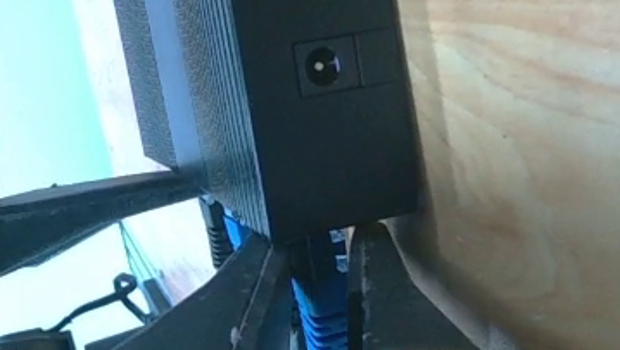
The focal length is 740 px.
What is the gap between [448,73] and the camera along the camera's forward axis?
0.378 ft

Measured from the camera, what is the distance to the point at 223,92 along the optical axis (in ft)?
0.46

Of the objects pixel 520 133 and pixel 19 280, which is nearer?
pixel 520 133

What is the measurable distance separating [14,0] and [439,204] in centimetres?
72.4

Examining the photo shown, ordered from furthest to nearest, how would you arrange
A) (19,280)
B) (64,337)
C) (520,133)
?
(19,280) > (64,337) > (520,133)

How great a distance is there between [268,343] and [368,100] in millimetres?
46

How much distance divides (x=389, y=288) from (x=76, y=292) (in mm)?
802

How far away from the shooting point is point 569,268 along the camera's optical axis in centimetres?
9.9

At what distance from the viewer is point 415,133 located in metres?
0.13

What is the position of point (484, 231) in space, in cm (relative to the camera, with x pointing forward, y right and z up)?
(11.8, 2.8, -0.9)

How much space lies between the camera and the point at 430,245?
0.14m

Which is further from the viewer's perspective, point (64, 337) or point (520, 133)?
point (64, 337)

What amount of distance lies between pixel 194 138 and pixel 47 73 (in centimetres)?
65.5

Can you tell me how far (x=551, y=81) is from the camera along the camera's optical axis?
3.64 inches

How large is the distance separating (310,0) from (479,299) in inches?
2.28

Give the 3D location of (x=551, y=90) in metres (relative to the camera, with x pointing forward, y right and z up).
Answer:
(0.093, 0.031, 0.011)

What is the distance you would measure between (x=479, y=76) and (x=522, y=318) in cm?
3.8

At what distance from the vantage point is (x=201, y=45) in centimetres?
14.9

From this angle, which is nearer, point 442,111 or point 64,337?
point 442,111

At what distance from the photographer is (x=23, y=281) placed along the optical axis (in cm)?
82.6

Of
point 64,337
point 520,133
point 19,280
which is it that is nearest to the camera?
point 520,133

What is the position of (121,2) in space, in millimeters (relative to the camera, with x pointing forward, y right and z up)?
(235, -59, 55)

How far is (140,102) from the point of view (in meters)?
0.25
